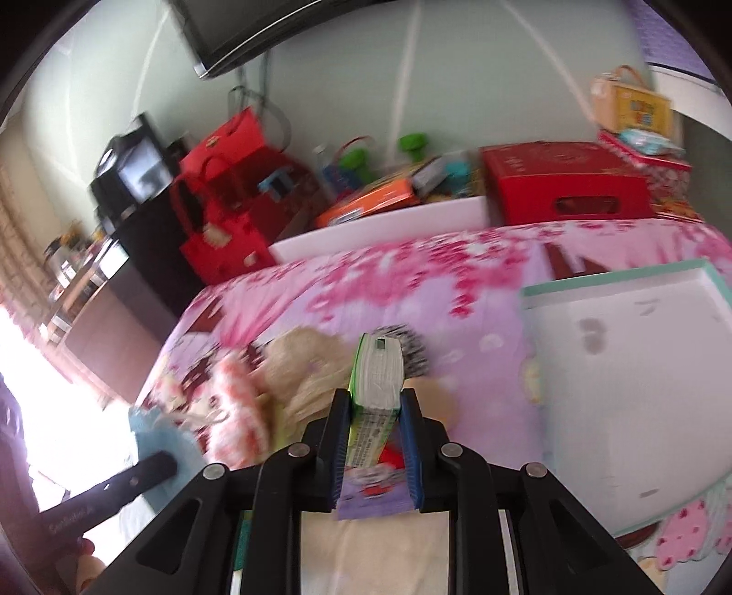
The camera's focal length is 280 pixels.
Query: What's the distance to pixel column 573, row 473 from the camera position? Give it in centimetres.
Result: 14.7 centimetres
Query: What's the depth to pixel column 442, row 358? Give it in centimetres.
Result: 26.6 centimetres
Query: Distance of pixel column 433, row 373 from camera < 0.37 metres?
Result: yes
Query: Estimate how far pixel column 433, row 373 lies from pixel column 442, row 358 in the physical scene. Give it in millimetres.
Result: 18 millimetres
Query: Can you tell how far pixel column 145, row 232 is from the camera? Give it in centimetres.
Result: 54.8 centimetres
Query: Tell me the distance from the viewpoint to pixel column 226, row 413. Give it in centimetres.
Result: 22.0 centimetres
